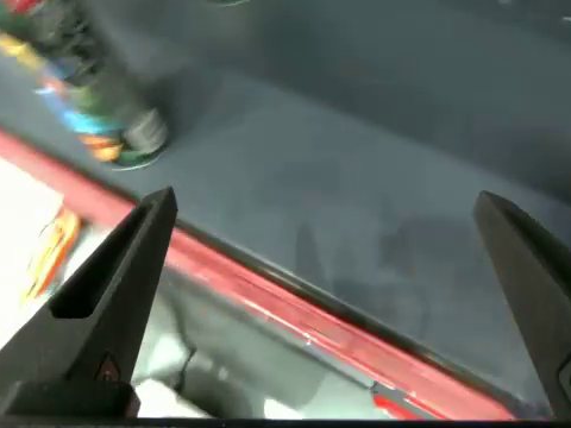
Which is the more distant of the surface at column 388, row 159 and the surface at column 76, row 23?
the surface at column 388, row 159
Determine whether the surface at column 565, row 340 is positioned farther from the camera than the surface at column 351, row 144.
no
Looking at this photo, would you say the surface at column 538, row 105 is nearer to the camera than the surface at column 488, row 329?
no
